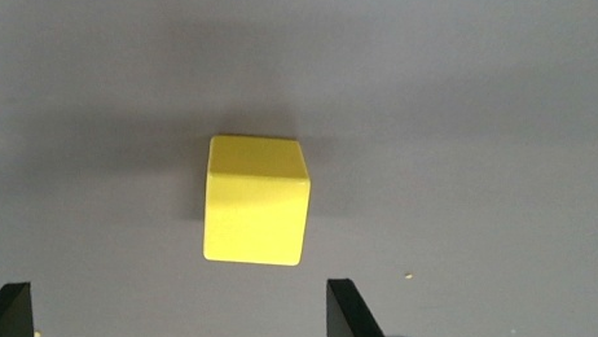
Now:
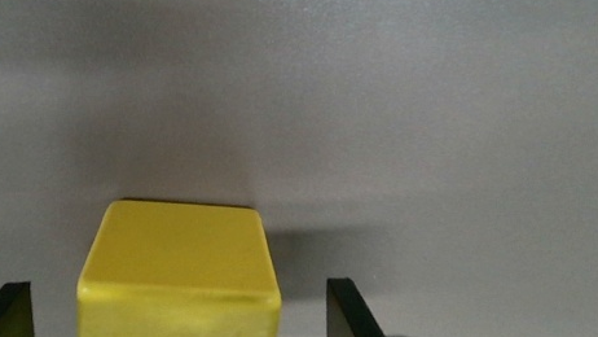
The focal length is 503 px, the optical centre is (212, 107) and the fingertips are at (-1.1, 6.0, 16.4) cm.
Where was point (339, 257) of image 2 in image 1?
[354, 164]
